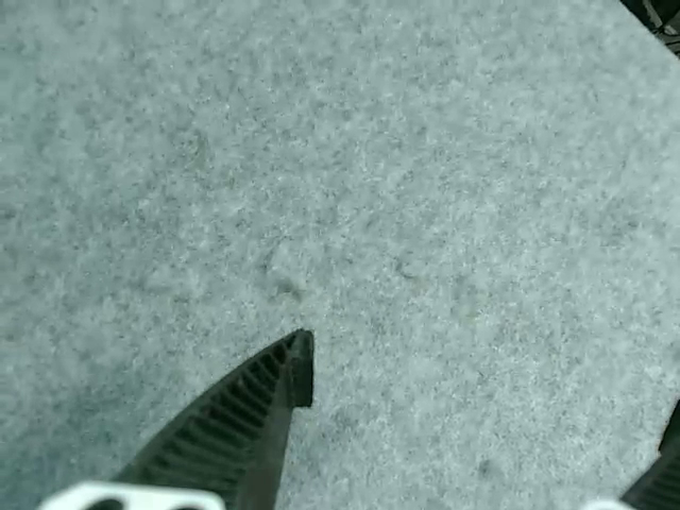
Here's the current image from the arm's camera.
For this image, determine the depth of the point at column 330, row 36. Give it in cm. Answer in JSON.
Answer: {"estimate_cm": 24.1}
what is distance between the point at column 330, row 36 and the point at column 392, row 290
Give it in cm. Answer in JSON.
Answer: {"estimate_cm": 13.3}
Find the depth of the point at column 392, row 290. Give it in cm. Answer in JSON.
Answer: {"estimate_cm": 20.7}
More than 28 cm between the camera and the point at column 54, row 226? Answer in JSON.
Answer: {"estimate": false}
